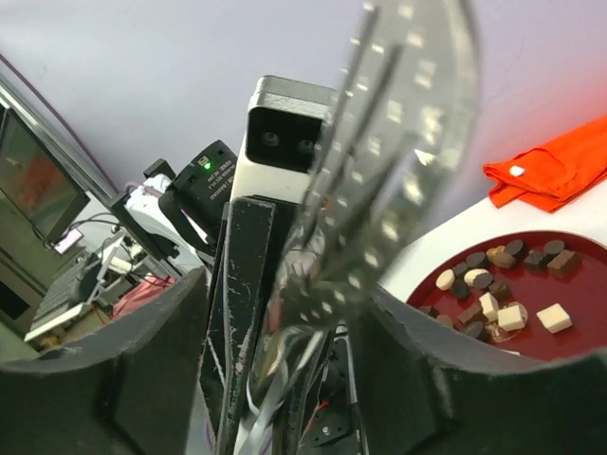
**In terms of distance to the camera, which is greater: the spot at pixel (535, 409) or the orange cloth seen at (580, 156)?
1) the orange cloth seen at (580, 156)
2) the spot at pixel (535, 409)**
1

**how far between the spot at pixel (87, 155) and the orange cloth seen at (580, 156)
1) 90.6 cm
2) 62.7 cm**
1

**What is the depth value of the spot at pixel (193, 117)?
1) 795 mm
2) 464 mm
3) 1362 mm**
1

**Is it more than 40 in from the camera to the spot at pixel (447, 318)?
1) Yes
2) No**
2

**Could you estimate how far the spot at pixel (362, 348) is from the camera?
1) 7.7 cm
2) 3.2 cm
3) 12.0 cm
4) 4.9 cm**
3

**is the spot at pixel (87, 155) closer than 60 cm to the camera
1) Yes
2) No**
2

